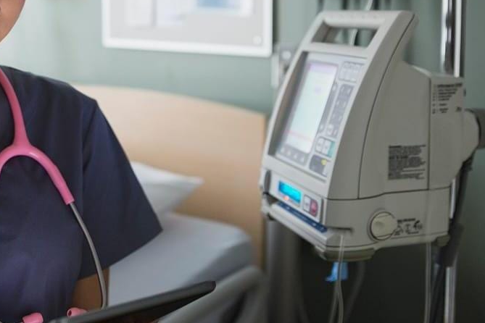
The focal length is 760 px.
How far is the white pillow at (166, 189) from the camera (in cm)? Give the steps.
Edge pixels: (131, 166), (201, 184)
Real span ~ 19.0 cm
Span in pixels = sqrt((201 - 131)**2 + (184 - 166)**2) = 72 px
Distance = focal length * real span / span in pixels = 760 * 19.0 / 72 = 200.6 cm
